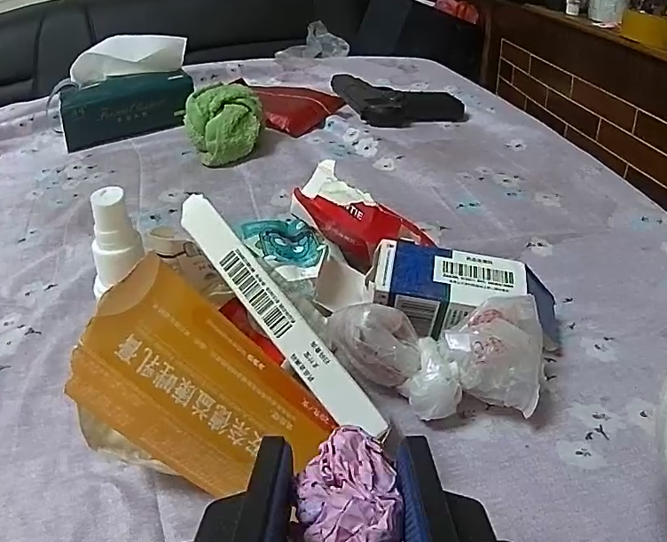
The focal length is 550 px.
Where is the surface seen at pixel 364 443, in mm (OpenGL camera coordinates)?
(7, -36, -112)

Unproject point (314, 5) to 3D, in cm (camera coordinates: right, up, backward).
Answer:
(-6.0, 79.5, -149.6)

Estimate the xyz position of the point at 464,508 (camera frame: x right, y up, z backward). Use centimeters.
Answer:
(2.3, -4.2, -8.9)

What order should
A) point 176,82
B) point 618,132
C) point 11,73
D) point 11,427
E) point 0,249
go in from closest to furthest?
1. point 11,427
2. point 0,249
3. point 176,82
4. point 618,132
5. point 11,73

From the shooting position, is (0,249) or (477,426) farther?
(0,249)

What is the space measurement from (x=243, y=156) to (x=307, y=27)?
1.203 meters

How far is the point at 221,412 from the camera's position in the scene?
0.171 metres

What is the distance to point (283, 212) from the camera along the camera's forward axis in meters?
0.392

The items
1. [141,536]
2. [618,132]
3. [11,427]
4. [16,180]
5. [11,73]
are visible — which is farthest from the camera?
[11,73]

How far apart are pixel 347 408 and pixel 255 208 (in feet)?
0.793

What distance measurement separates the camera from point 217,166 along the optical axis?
0.464 meters

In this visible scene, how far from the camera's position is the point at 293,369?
19.1cm

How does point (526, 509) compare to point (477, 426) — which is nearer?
point (526, 509)

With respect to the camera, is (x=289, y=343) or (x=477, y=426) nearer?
(x=289, y=343)

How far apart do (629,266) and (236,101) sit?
13.82 inches

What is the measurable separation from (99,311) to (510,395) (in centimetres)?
16.5

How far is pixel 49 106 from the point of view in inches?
22.99

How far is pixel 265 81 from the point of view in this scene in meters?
0.656

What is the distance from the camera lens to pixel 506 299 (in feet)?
0.822

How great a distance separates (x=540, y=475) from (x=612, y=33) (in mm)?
905

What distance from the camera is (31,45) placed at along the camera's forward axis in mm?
1312

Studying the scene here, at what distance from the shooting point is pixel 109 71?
531 mm

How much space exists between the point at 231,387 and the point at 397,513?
0.093 metres
